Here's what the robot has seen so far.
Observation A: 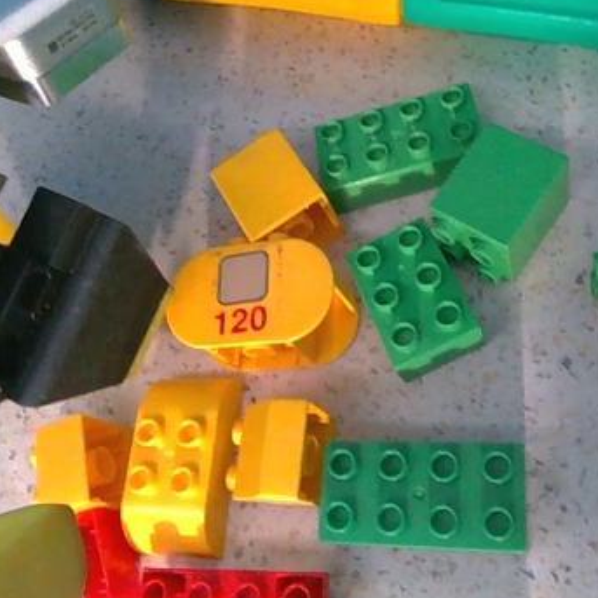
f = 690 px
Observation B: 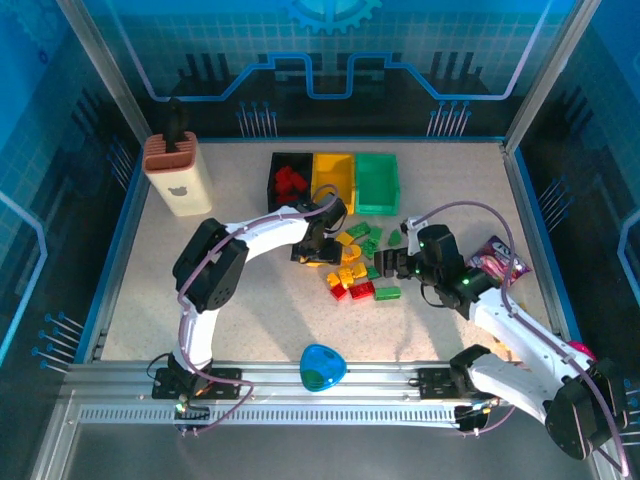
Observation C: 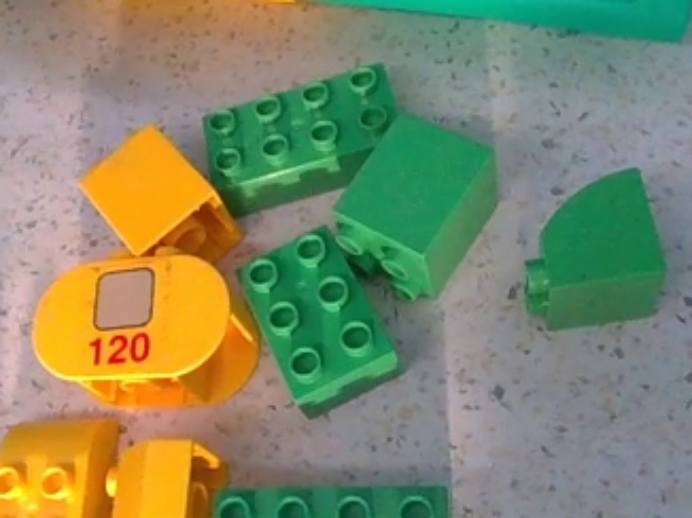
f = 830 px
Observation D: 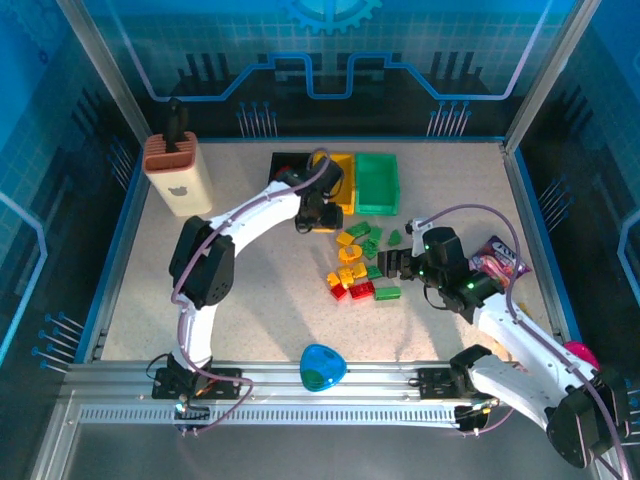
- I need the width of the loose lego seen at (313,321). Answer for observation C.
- Around 3.2 cm.
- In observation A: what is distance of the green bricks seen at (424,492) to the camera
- Around 20.9 cm.
